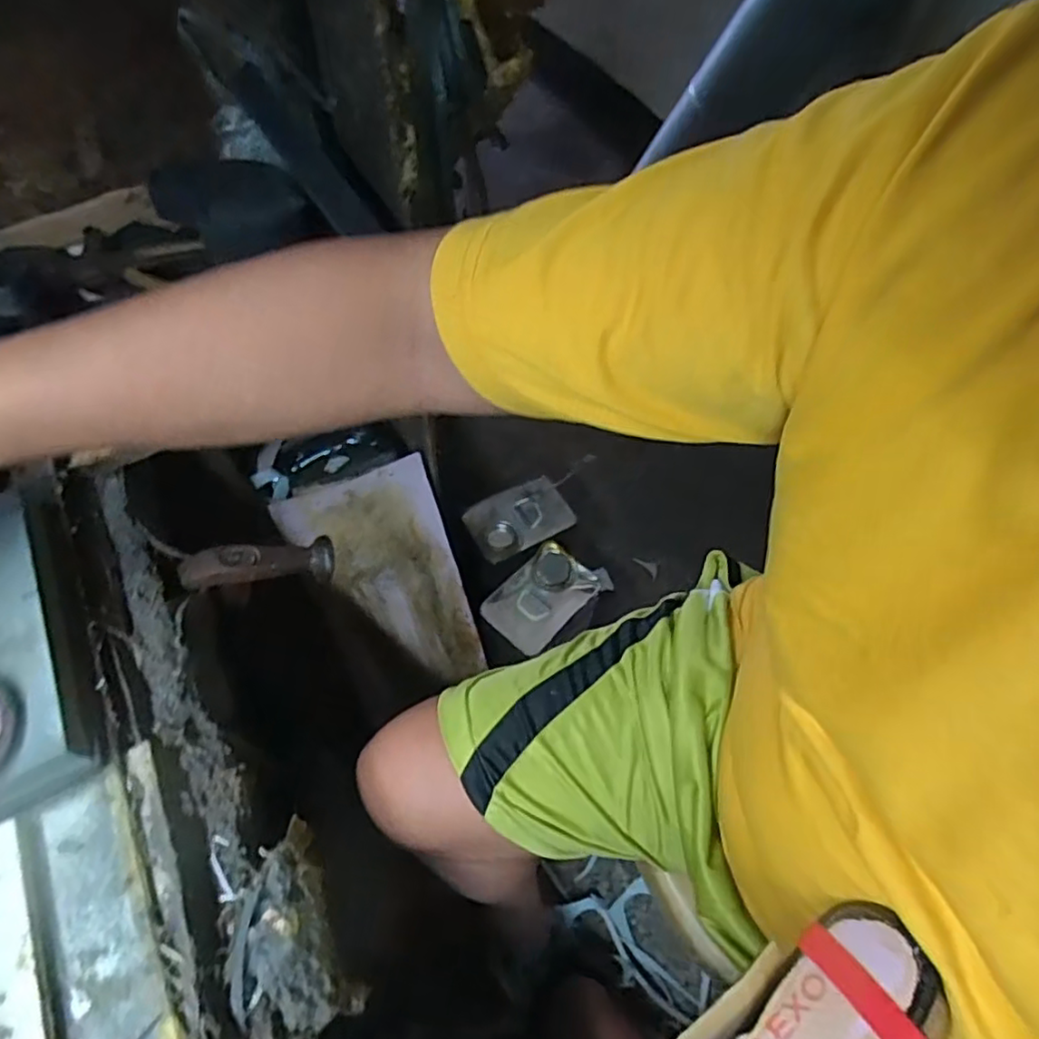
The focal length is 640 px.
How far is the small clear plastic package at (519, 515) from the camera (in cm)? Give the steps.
Opposite edges: (473, 540), (562, 496)
Physical size ≈ 15.0 cm
Size in pixels = √((562 - 473)² + (540 - 496)²) = 99 px
Depth = focal length × physical size / size in pixels = 640 × 15.0 / 99 = 97.0 cm
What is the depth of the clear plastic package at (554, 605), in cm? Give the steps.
Opposite edges: (516, 649), (602, 568)
Physical size ≈ 16.9 cm
Size in pixels = √((602 - 516)² + (649 - 568)²) = 118 px
Depth = focal length × physical size / size in pixels = 640 × 16.9 / 118 = 91.7 cm
